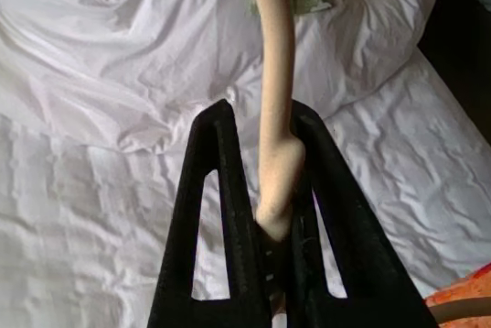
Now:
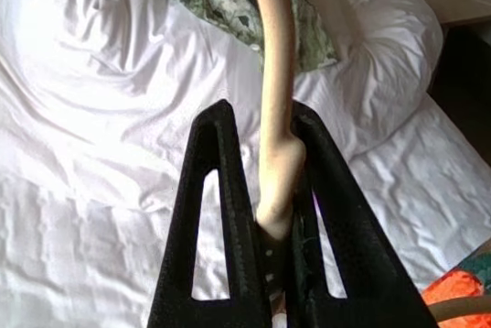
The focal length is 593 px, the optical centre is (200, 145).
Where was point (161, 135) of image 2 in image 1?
[144, 72]
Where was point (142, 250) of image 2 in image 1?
[118, 191]
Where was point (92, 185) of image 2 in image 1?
[68, 121]
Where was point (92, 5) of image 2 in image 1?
out of view
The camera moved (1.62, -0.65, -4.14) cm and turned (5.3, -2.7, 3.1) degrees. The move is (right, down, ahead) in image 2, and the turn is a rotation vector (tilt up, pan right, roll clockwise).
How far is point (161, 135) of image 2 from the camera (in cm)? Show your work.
Match in image 1: (144, 72)
Lens distortion: small
With the camera's turn undone = (144, 72) rotated by (-5.3, 2.7, -3.1) degrees = (170, 130)
Disparity in x = 170 - 161 = 9 px, too small to triangulate
Depth ≈ 100.9 cm
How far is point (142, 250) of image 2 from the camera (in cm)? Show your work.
Match in image 1: (118, 191)
Lens distortion: small
With the camera's turn undone = (118, 191) rotated by (-5.3, 2.7, -3.1) degrees = (150, 250)
Disparity in x = 150 - 142 = 8 px, too small to triangulate
Depth ≈ 101.1 cm
